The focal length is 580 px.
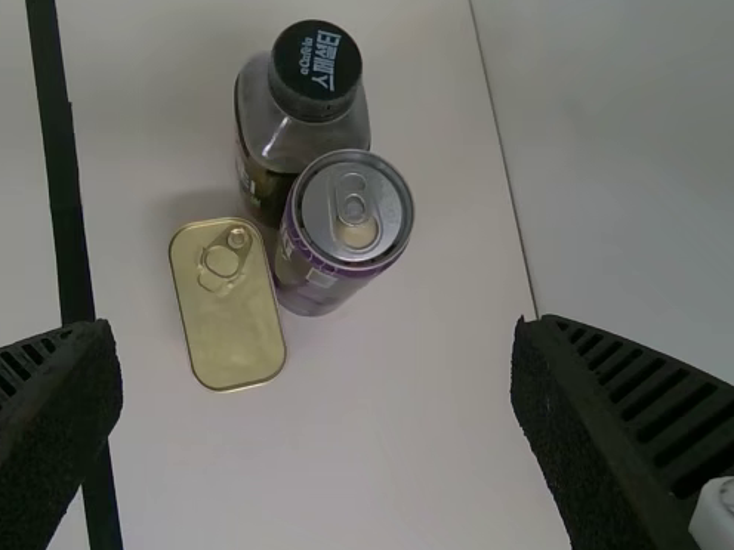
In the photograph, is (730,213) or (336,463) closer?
(730,213)

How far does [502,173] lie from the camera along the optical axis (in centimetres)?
44.5

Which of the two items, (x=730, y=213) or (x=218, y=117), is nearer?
(x=730, y=213)

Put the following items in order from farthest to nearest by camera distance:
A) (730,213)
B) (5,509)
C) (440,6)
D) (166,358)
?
(440,6)
(166,358)
(730,213)
(5,509)

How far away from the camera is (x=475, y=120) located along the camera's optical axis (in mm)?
448

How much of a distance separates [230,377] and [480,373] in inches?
7.02

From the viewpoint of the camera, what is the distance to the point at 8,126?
37.1 cm

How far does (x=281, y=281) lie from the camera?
0.336 m

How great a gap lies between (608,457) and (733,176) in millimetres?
242

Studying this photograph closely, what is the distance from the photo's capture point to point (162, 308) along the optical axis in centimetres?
37.0

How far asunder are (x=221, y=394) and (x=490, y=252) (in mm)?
215

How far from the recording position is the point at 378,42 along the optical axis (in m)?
0.442

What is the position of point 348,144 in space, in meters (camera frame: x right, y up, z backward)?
(-0.009, 0.063, -0.283)

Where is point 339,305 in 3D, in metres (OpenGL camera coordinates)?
(-0.017, -0.019, -0.360)

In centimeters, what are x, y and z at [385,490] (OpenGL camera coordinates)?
(1.2, -14.2, -37.9)

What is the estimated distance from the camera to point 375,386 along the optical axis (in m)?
0.391

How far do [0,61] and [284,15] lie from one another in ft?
0.634

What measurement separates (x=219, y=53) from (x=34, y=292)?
0.668 feet

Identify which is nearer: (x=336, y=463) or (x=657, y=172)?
(x=657, y=172)

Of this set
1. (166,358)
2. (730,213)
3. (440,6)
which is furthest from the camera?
(440,6)

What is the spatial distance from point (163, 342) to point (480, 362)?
215 millimetres

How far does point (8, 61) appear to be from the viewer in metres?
0.379

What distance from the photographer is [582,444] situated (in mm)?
83
